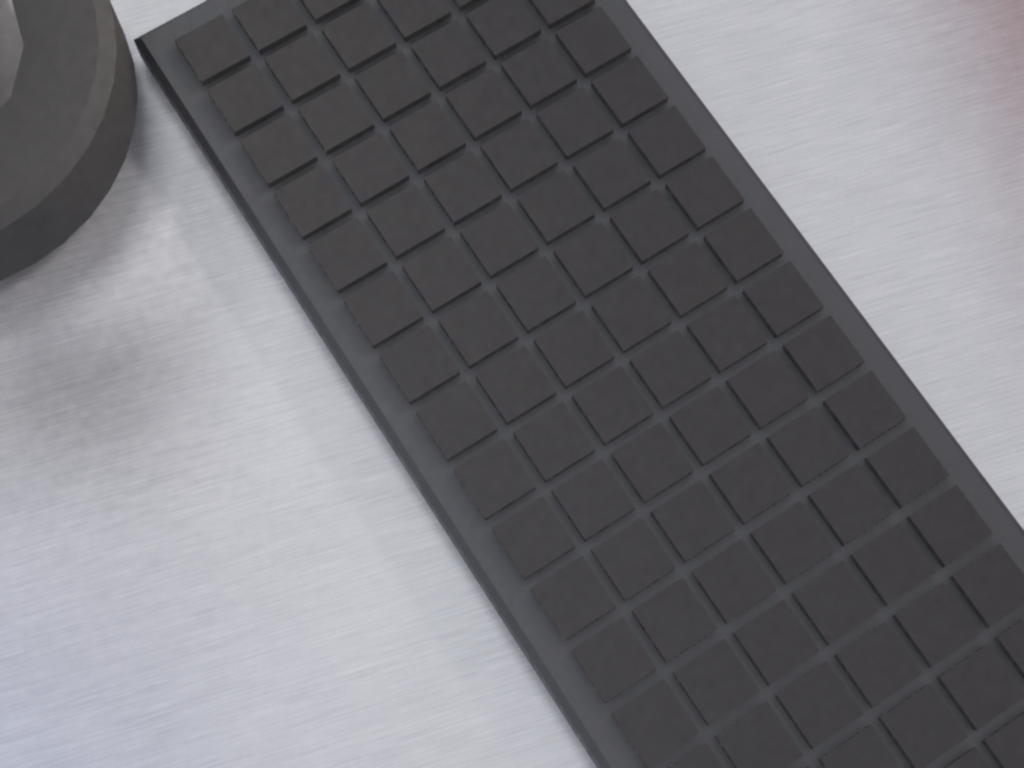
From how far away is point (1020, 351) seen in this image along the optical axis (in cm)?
44.2

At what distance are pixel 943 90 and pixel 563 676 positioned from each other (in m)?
0.213

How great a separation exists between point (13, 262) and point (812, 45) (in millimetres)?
244

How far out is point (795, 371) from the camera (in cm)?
42.4

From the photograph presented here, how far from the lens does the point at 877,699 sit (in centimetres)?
39.5

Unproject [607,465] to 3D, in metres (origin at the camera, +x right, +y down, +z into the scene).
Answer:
(0.026, 0.022, 0.415)

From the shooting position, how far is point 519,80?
0.446 metres

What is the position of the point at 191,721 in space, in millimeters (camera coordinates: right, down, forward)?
(-85, 89, 407)

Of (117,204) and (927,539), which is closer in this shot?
(927,539)

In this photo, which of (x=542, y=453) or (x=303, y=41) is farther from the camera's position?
(x=303, y=41)

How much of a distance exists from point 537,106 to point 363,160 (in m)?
0.053

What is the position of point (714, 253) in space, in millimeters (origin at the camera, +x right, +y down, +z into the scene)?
(57, -37, 433)

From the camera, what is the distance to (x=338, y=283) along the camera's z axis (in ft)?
1.399

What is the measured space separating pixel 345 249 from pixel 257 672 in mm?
118

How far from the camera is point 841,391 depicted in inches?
16.51

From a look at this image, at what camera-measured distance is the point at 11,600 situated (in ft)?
1.365

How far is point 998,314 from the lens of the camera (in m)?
0.445

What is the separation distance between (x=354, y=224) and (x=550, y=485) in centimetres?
9.2

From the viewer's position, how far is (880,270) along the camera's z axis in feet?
1.471

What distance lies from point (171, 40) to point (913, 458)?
24.3cm
